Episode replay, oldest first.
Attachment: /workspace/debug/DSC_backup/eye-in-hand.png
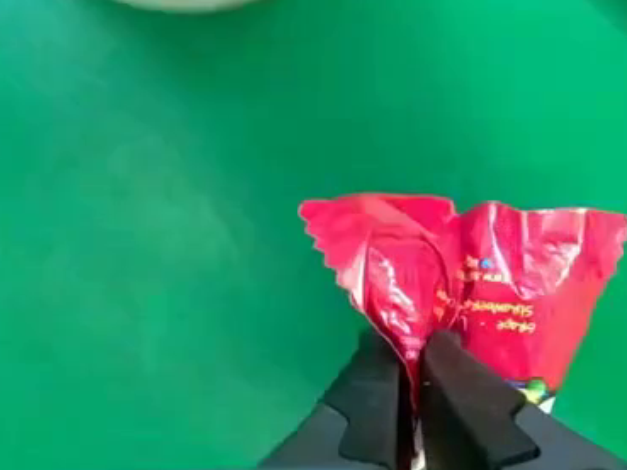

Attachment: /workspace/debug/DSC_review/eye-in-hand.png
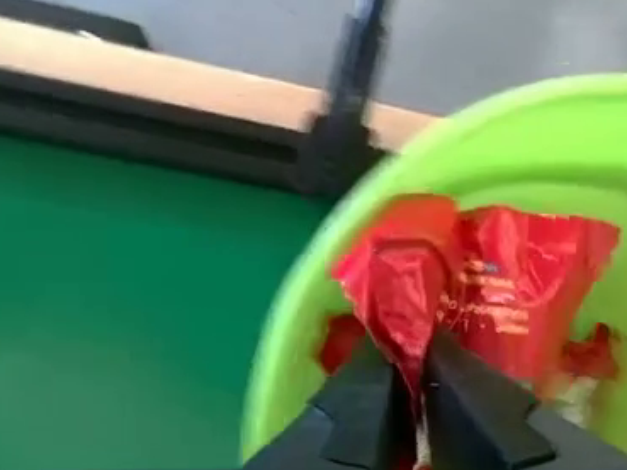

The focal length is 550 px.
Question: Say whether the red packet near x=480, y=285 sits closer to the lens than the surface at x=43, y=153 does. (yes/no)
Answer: yes

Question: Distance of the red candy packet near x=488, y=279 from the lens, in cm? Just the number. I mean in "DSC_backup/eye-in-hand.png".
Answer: 10.9

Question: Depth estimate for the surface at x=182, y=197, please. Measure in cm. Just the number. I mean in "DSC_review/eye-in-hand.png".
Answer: 21.5

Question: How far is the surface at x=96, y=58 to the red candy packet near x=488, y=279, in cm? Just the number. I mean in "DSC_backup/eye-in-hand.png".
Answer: 12.0

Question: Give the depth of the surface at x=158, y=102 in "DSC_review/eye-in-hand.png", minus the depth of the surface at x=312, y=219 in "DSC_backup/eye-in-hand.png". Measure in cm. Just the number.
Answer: 10.0

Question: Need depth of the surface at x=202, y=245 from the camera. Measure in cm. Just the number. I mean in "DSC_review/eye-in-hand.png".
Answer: 21.2

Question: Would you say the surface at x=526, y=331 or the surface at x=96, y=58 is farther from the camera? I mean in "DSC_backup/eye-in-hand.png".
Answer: surface at x=96, y=58

